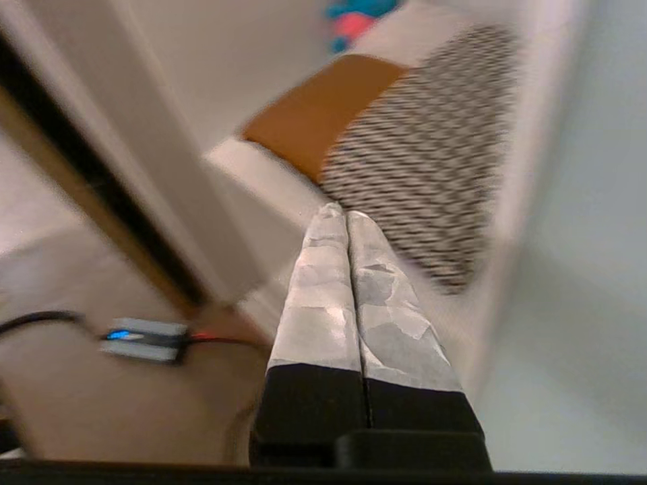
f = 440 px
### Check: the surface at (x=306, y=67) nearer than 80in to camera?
Yes.

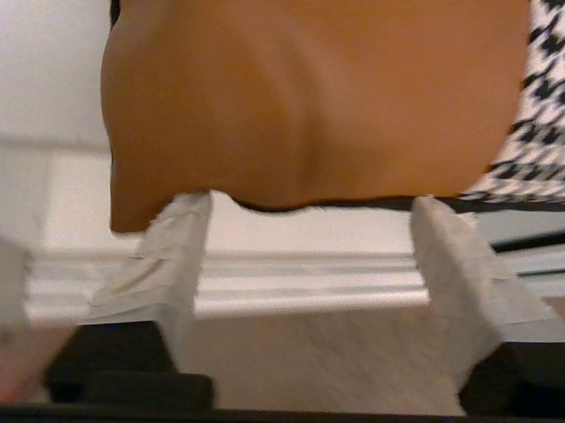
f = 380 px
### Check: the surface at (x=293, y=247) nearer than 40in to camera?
Yes.

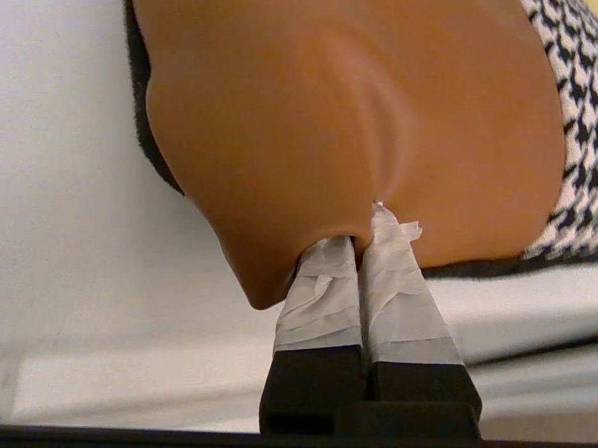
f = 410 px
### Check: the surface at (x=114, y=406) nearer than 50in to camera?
Yes.

